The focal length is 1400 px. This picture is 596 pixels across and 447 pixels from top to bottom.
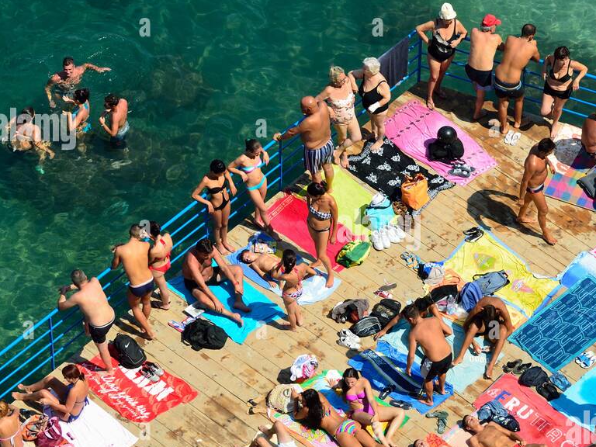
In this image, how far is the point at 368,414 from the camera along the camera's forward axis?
2113cm

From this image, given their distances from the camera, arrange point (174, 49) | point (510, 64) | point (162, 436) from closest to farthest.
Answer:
point (162, 436) < point (510, 64) < point (174, 49)

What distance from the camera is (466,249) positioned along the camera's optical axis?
2429 cm

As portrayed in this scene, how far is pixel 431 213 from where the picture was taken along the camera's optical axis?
25.0m

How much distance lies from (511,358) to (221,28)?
42.4ft

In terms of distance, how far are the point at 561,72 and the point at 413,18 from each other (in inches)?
290

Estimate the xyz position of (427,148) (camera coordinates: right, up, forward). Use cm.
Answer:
(240, 139, 2605)

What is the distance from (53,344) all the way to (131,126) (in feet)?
18.1

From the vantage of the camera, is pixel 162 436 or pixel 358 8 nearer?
pixel 162 436

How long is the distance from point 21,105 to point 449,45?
32.2ft

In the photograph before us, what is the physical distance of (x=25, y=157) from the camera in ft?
97.0

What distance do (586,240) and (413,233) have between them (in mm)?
3044

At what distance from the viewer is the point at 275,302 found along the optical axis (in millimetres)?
23657

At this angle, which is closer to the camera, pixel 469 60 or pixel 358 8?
pixel 469 60

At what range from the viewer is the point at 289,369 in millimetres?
22594

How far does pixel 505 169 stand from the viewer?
1014 inches

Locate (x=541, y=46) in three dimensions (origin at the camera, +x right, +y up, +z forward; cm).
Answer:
(557, 405, 3200)

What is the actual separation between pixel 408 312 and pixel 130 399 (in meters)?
4.67

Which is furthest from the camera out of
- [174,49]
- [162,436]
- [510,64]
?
[174,49]

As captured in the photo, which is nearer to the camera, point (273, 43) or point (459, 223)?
point (459, 223)

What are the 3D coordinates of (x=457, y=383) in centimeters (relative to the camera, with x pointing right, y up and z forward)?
(253, -255, 2215)

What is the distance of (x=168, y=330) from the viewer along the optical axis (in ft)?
76.3

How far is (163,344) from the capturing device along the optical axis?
23.1 meters
